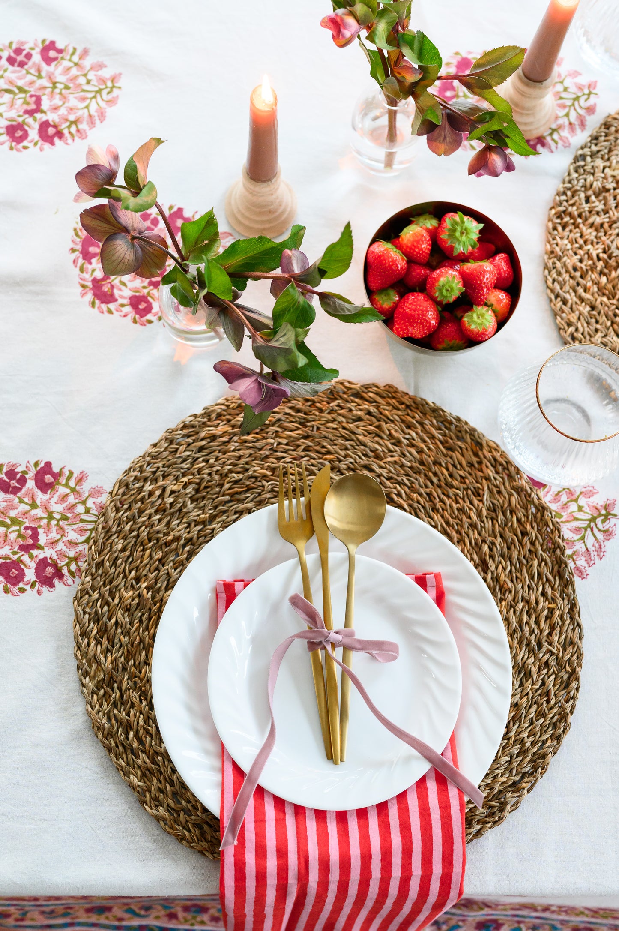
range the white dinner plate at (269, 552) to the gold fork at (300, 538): 3.0 cm.
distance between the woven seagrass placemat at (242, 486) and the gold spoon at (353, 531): 9.8 cm.
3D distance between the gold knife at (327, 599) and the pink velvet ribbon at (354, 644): 3.9 cm.
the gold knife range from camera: 70.1 cm.
